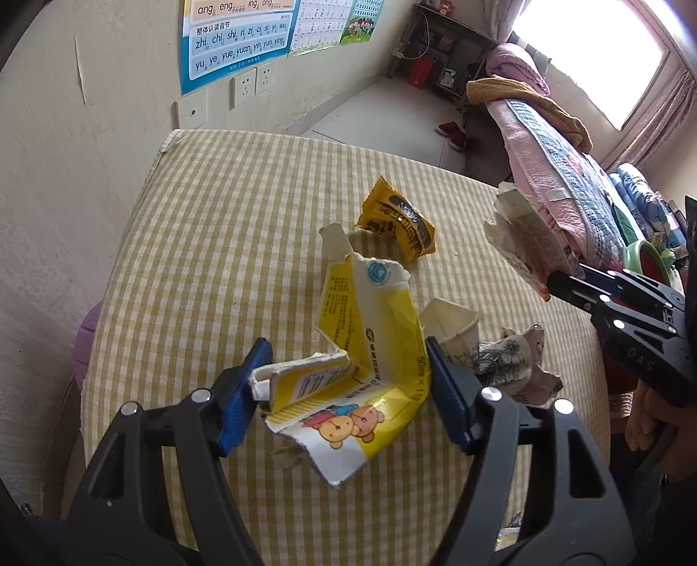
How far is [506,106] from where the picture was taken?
2.772ft

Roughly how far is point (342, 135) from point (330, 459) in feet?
3.916

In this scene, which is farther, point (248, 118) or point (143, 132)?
point (248, 118)

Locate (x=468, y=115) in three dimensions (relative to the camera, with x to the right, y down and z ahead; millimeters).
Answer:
(859, -1114, 1512)

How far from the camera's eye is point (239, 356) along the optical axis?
14.2 centimetres

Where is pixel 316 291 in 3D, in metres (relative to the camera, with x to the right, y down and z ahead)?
(-0.020, 0.012, 0.176)

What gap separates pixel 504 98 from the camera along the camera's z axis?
90.7 cm

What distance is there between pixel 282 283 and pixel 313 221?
58mm

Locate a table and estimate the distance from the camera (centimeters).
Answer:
(218, 227), 17.9 centimeters

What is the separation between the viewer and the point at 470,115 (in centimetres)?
143.1

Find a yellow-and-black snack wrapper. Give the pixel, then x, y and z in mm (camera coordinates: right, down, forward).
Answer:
[398, 227], at (36, -31, 180)

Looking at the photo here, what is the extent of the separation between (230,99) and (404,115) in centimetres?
118.1

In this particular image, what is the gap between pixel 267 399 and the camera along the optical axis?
8.4 centimetres

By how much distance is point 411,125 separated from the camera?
130.8cm

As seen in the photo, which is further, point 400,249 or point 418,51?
point 418,51

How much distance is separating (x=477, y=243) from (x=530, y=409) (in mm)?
208

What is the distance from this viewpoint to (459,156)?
1.265m

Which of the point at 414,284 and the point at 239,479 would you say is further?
the point at 414,284

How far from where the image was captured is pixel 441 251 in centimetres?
22.7
